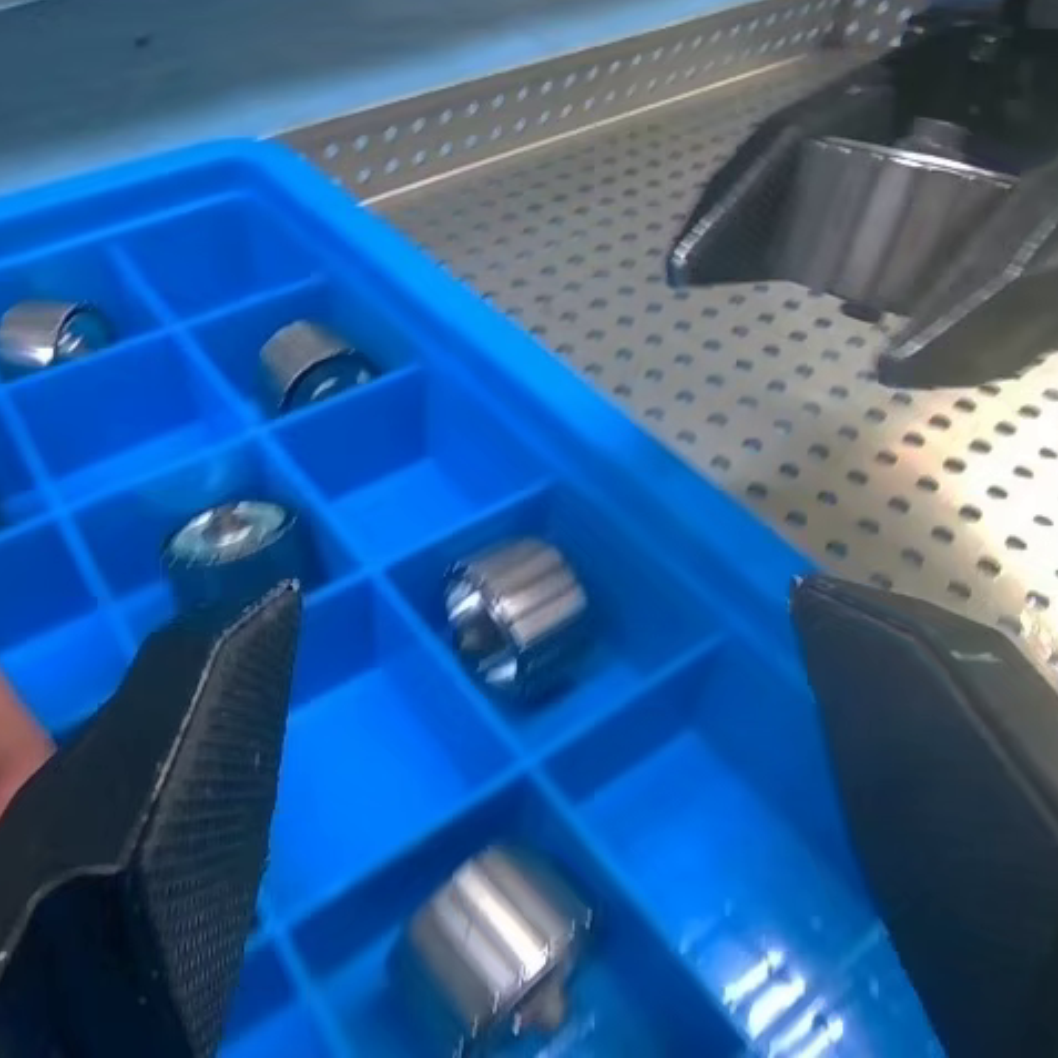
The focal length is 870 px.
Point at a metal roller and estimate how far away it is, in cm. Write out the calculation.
Position in the image: (513, 597)
Endpoints: (486, 551), (553, 686)
Span in pixels = √((553 − 486)² + (686 − 551)²) = 151 px
True span ≈ 3.4 cm
Distance = focal length × true span / span in pixels = 870 × 3.4 / 151 = 19.6 cm
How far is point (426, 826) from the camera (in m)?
0.15
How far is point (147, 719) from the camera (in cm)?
7.1
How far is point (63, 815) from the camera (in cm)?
6.3
